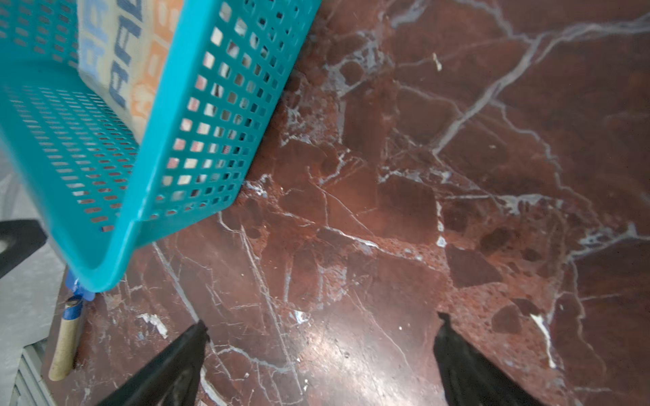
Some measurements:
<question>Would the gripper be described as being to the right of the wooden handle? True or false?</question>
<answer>true</answer>
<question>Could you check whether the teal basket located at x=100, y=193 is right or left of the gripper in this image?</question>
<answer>left</answer>
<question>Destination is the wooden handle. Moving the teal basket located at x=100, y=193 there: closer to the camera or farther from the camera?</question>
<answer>farther</answer>
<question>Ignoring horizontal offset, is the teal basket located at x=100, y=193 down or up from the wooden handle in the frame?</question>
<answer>up</answer>
